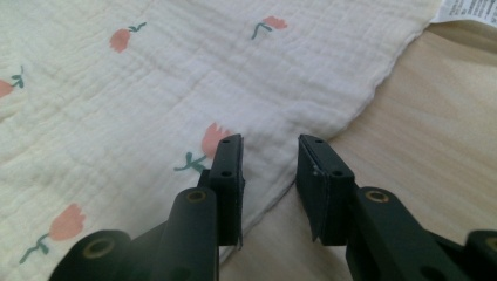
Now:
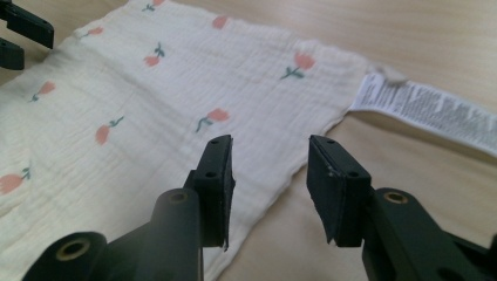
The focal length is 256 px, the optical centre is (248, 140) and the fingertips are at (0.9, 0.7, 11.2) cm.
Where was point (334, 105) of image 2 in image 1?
[414, 16]
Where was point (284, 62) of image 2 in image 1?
out of view
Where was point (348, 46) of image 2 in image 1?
out of view
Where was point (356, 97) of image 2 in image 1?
[440, 9]
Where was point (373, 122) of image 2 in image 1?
[458, 38]
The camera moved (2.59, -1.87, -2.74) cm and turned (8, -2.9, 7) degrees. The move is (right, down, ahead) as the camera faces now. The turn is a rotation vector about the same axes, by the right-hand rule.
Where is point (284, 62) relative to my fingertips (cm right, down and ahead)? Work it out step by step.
Same point in image 1: out of view, so can't triangulate
Depth by eye ≈ 19.7 cm
Right of the camera = (x - centre x) × depth / focal length = (284 - 248) × 19.7 / 256 = 2.8 cm
Down from the camera = (y - centre y) × depth / focal length = (62 - 140) × 19.7 / 256 = -6.0 cm
Offset = (right, down, depth) - fingertips = (2.8, -6.0, 19.7) - (0.9, 0.7, 11.2) = (1.9, -6.7, 8.5) cm
Is that point where the fingertips would close? no
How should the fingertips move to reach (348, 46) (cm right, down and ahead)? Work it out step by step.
Same point in image 1: out of view, so can't triangulate
Depth by eye ≈ 19.2 cm
Right of the camera = (x - centre x) × depth / focal length = (348 - 248) × 19.2 / 256 = 7.5 cm
Down from the camera = (y - centre y) × depth / focal length = (46 - 140) × 19.2 / 256 = -7.0 cm
Offset = (right, down, depth) - fingertips = (7.5, -7.0, 19.2) - (0.9, 0.7, 11.2) = (6.6, -7.7, 8.0) cm
Is that point where the fingertips would close? no
